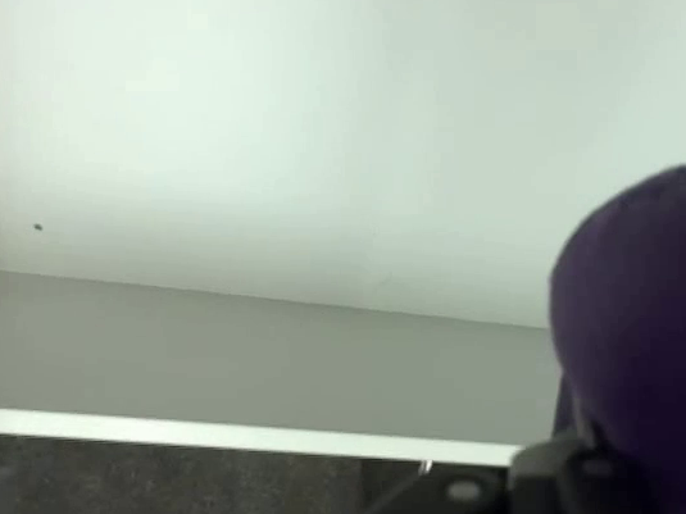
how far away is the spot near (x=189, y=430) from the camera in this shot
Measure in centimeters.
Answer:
Approximately 40.0 centimeters
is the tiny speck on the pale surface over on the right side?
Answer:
no, it's on the left
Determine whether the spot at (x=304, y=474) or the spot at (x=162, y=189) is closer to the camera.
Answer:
The spot at (x=162, y=189)
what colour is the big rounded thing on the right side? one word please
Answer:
purple
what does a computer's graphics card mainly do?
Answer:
it mainly handles drawing the images and video you see on the screen.
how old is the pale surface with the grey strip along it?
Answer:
i can't tell its age from a photo.
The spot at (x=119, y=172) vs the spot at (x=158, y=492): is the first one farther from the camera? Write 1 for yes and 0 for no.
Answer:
0
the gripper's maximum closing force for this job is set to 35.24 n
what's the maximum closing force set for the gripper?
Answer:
the maximum closing force is set to 35.24 n.
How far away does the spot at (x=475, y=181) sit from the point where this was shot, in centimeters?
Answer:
Approximately 45.8 centimeters
